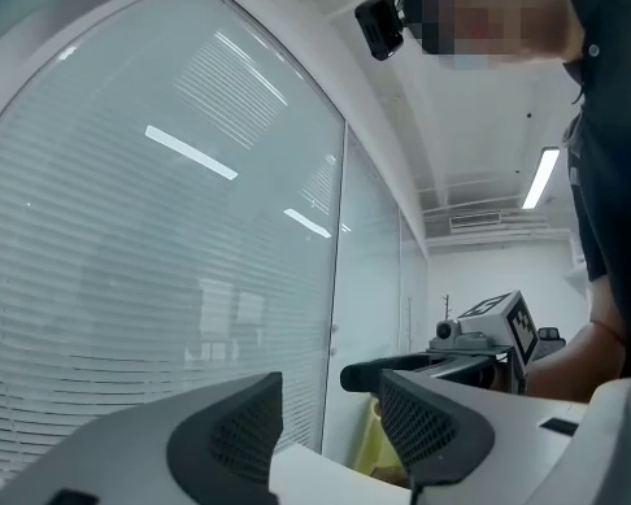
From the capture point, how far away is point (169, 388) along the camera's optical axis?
30.8cm

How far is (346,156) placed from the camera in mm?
975

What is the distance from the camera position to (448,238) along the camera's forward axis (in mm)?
2806

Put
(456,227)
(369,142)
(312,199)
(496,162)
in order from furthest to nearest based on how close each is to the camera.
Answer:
(456,227)
(496,162)
(369,142)
(312,199)

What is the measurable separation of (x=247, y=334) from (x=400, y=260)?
4.567 ft

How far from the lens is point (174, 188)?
1.269 ft

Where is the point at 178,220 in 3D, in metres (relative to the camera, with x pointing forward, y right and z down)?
(0.390, -0.300, -0.077)

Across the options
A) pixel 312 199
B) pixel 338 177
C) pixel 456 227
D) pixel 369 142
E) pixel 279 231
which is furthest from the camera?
pixel 456 227

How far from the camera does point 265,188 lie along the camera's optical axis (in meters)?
0.583

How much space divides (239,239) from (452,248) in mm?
3545

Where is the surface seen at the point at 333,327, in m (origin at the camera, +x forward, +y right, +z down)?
(0.733, 0.067, 0.298)

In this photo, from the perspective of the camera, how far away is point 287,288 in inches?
23.60

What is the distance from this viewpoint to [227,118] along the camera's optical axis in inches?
19.57

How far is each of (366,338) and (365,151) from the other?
3.776 feet

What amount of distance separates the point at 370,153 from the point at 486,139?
1.729 metres

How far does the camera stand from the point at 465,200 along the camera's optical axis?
2.535m

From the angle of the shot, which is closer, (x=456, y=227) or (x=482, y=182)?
(x=482, y=182)

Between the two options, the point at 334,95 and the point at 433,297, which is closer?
the point at 334,95

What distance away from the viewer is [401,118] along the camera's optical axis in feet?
5.964

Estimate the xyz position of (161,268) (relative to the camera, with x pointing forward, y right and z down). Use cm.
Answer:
(35.2, -31.7, 2.4)

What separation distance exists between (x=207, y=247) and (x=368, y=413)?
1163 mm

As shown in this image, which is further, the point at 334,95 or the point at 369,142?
the point at 369,142

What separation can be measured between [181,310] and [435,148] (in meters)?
2.715
